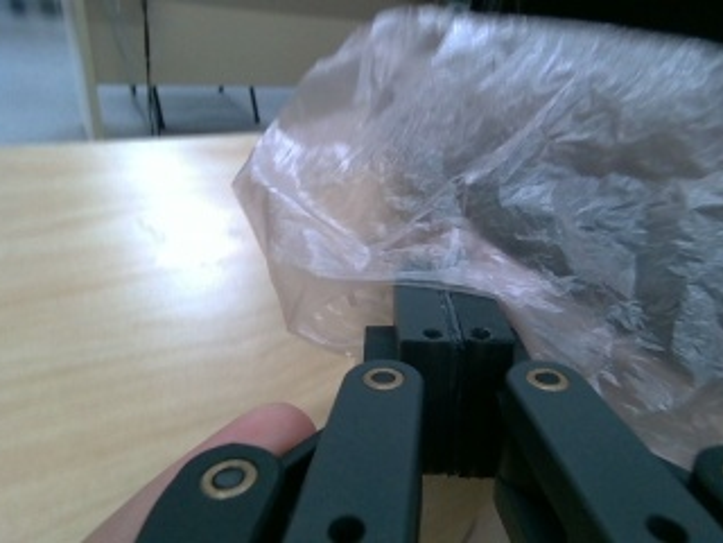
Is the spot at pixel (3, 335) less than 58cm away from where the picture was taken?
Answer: yes
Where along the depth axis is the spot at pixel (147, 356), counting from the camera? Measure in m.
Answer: 0.260m
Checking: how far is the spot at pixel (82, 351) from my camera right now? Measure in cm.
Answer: 25.7cm
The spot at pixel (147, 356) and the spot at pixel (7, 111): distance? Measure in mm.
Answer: 2113mm
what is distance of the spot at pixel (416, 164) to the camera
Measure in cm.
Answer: 15.6cm
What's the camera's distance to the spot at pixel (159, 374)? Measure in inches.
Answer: 9.9in
